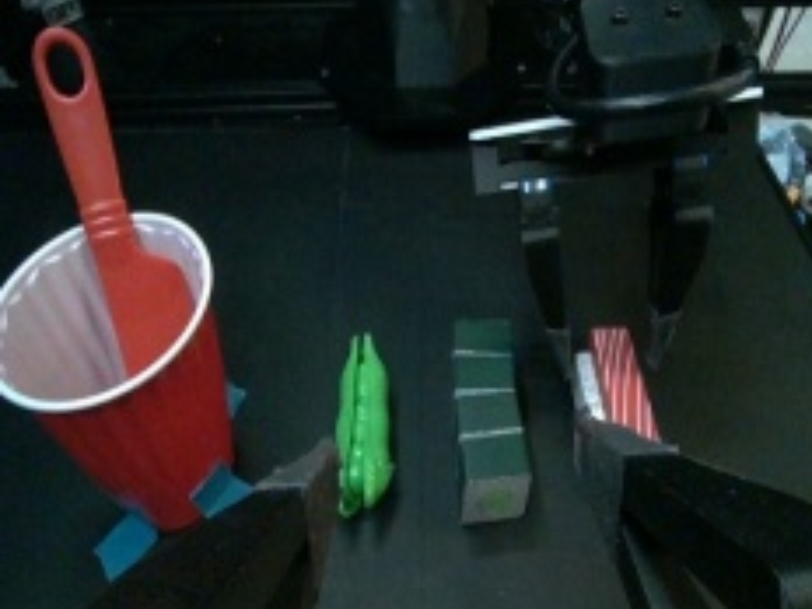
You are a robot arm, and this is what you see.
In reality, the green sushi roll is 3.6 centimeters wide.
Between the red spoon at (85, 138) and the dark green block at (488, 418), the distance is 24.7 centimeters.
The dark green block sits 33.7 centimeters from the camera.
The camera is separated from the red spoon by 28.2 centimeters.
